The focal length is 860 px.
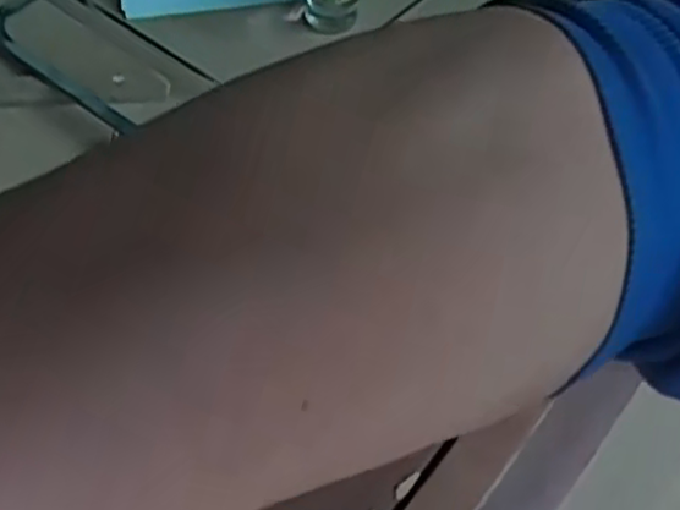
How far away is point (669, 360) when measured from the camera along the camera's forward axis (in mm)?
239

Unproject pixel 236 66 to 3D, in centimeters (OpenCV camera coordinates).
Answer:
(-10.7, -19.4, 89.0)

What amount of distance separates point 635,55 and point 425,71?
48mm

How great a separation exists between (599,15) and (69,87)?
29.25 inches

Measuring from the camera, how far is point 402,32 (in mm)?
186

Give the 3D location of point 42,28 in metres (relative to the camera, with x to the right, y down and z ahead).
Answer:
(-0.316, -0.239, 0.912)

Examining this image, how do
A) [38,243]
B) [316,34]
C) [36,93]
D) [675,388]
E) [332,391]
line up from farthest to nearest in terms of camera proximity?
[316,34], [36,93], [675,388], [332,391], [38,243]

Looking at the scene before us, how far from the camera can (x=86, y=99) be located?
0.84m

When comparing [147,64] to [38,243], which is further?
[147,64]

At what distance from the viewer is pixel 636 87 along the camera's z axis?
7.22 inches

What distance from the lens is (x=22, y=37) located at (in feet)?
2.94

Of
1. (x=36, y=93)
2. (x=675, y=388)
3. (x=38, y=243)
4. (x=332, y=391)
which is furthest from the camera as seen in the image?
(x=36, y=93)

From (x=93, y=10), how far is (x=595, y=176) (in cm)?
86.8

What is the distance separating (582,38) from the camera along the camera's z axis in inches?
7.30

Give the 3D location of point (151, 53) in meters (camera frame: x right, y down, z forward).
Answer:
(-0.195, -0.208, 0.892)

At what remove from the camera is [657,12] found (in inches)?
7.84

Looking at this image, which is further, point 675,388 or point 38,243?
point 675,388

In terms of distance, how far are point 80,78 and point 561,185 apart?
2.575ft

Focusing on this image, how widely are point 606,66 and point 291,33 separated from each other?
805mm

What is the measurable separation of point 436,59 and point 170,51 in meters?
0.76

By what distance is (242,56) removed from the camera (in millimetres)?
894

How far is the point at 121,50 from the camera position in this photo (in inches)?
35.43

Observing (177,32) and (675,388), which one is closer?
(675,388)
